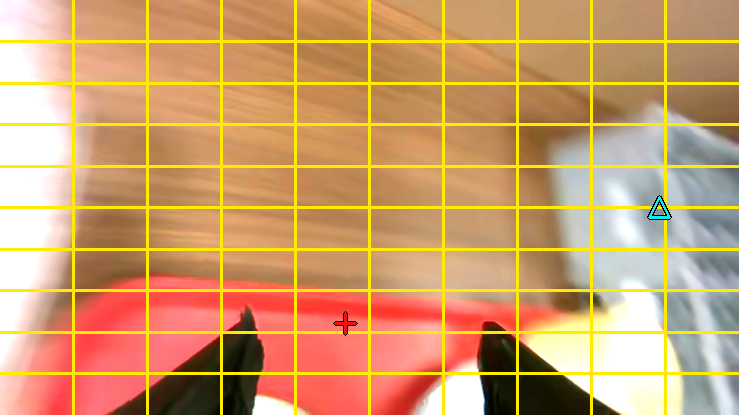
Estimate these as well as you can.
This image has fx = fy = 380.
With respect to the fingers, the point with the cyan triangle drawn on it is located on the right.
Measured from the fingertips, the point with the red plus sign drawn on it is 17 centimetres away.
